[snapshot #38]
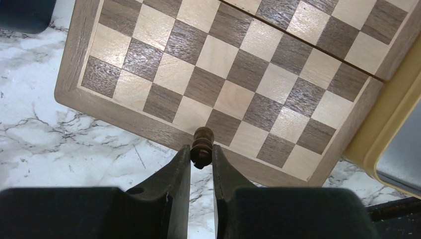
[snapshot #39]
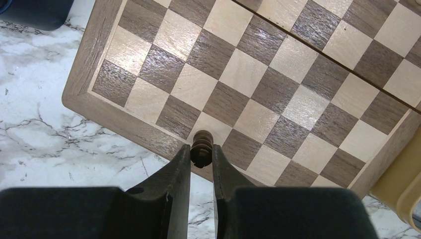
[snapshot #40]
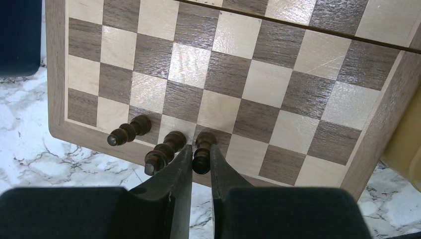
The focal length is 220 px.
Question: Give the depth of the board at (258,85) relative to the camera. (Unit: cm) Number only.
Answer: 16.2

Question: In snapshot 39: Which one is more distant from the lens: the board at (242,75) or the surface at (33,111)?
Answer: surface at (33,111)

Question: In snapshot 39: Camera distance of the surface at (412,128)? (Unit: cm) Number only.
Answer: 18.4

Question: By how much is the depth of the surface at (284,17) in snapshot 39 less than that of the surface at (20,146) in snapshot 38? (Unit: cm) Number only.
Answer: 7.5

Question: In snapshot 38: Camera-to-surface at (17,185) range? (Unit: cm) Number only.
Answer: 25.4

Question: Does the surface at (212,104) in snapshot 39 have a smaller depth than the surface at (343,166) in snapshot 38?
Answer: yes

